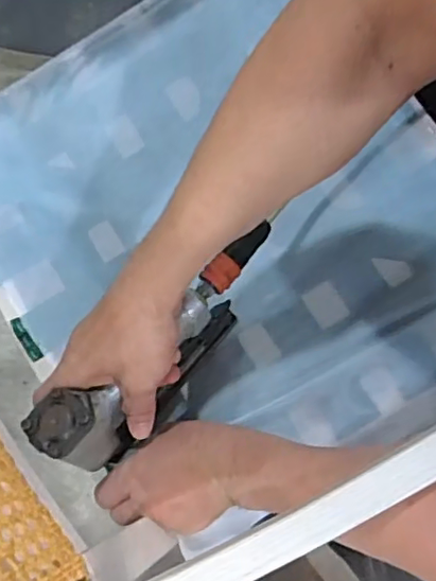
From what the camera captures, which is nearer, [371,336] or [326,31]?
[326,31]

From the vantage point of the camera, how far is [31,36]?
4.174 feet

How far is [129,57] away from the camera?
0.671 m

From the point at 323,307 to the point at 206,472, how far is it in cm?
19.9

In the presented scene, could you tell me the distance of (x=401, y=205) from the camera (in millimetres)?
615

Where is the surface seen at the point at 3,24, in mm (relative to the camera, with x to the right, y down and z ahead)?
(-410, -505, 1235)

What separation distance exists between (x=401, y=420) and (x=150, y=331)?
275 mm

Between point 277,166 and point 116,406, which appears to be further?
point 116,406

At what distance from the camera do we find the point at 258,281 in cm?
60.8

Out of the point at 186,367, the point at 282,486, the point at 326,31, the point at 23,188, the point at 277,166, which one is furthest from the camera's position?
the point at 23,188

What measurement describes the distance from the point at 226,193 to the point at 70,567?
10.05 inches

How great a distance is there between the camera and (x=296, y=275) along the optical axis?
0.605m

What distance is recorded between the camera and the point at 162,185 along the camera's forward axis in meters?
0.644

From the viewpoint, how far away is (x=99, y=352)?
0.453 m

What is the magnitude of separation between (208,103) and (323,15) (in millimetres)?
312

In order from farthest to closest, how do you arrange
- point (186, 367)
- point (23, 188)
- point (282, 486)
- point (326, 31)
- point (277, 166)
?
1. point (23, 188)
2. point (186, 367)
3. point (282, 486)
4. point (277, 166)
5. point (326, 31)

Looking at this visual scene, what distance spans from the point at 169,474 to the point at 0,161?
1.232 feet

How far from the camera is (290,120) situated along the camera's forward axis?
1.256 ft

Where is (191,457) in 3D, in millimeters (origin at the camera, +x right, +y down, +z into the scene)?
(-22, 136, 500)

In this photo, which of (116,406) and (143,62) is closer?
(116,406)

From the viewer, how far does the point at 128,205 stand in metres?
0.636

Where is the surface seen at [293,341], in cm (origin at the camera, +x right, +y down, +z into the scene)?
(7.2, 5.0, 59.7)

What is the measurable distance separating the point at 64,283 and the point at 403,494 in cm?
38.7
